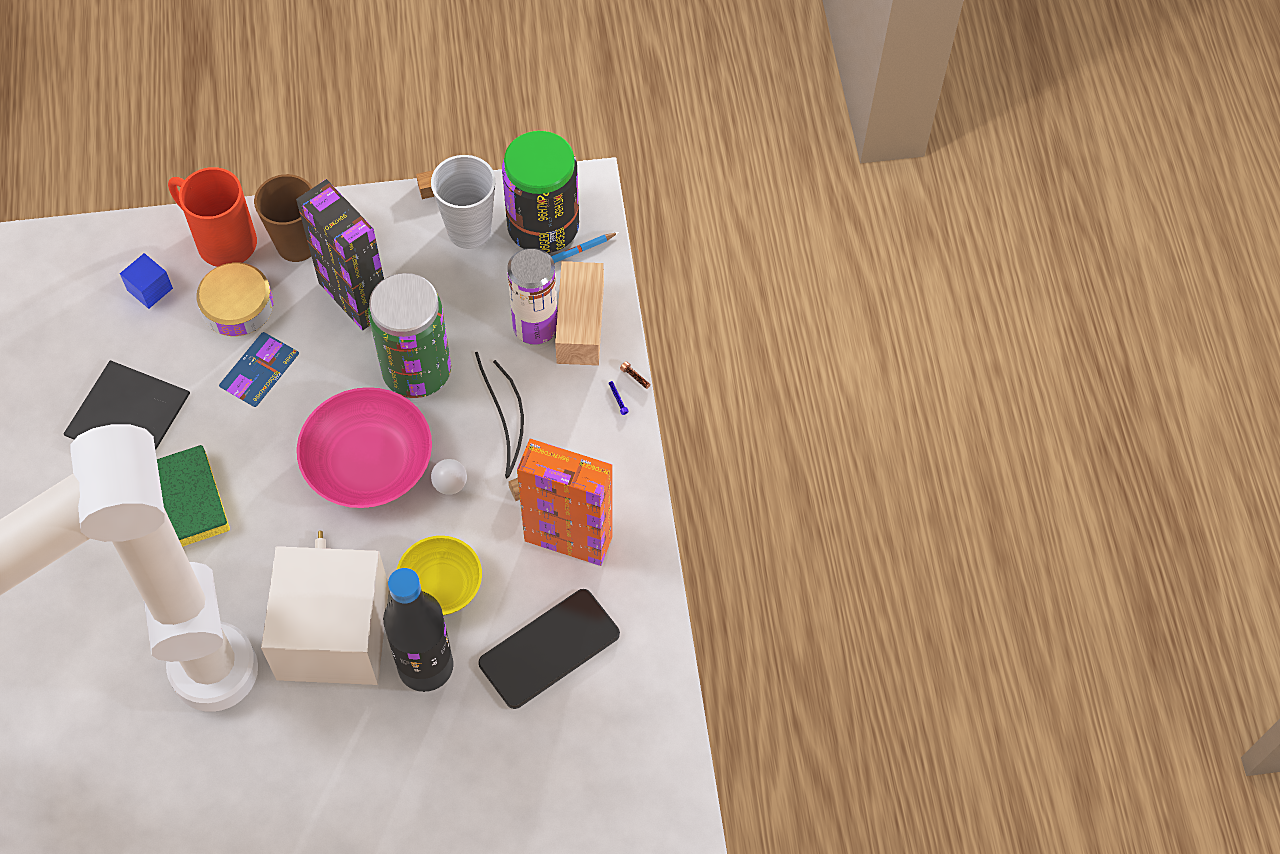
**From this vantage point, how far off is the bottle @ x=417, y=633 in feet?**
6.1

**Is it more than 10 feet from the camera to the bowl @ x=364, y=447? True or false?**
False

**the ball @ x=448, y=476 further than 10 feet from cam
True or false?**
False

**Could you estimate how far the box @ x=325, y=615 is from the camera in feet?**
6.3

**distance camera the point at x=410, y=363
(Unit: feet)**
6.8

**How far off is the point at x=563, y=602 from whoever took this picture in feet?**
6.6

